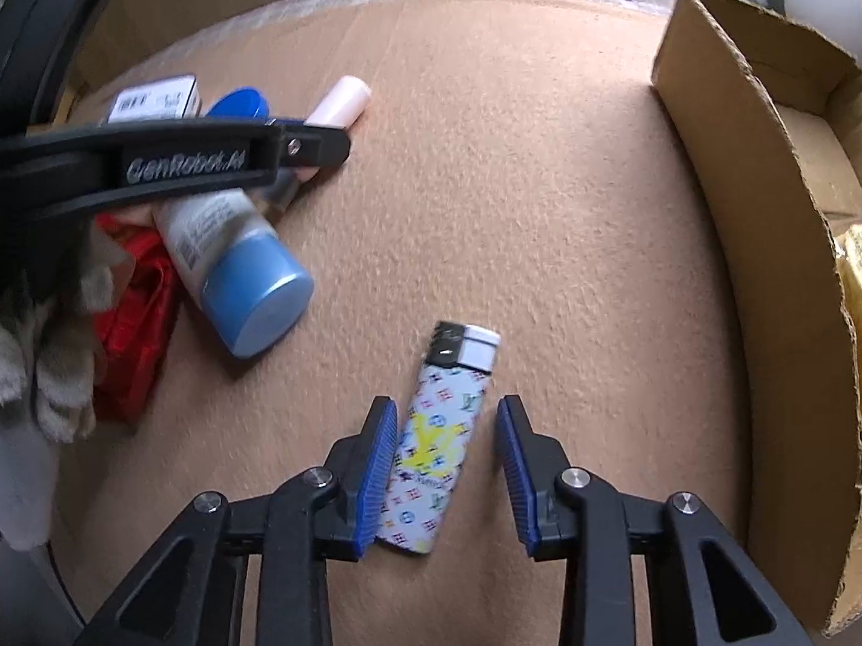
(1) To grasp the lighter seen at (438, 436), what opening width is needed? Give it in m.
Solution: 0.022 metres
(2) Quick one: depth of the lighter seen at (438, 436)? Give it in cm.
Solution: 11.7 centimetres
